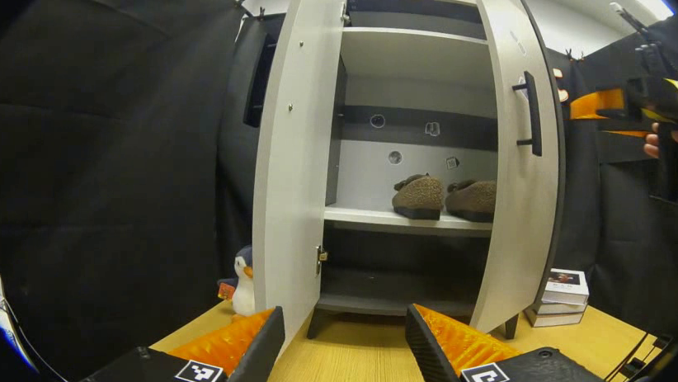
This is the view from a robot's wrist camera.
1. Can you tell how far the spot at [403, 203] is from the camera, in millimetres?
464 millimeters
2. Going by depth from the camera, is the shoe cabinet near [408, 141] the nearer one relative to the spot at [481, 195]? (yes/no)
No
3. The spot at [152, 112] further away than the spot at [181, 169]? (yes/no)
No
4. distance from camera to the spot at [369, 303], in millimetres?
460 millimeters
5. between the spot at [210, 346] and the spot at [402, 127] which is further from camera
The spot at [402, 127]
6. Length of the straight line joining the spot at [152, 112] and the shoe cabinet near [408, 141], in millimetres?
771 millimeters
